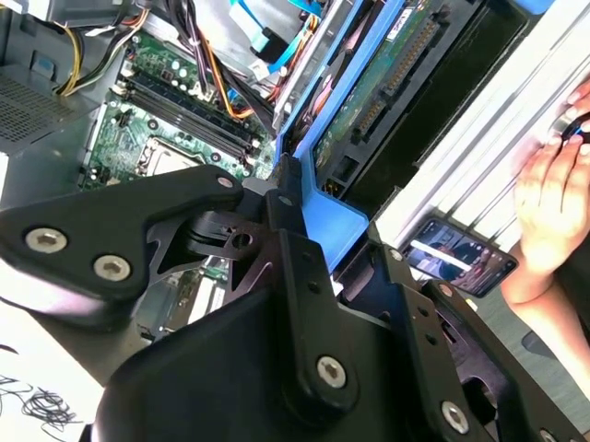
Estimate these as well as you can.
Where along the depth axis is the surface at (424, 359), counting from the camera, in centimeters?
7.8 centimeters
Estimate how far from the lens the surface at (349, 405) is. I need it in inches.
2.4 inches
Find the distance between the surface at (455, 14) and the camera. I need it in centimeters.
10.4 centimeters
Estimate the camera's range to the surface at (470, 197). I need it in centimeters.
46.1 centimeters
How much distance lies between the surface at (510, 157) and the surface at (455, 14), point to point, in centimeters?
39.3 centimeters
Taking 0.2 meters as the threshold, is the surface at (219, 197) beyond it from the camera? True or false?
false
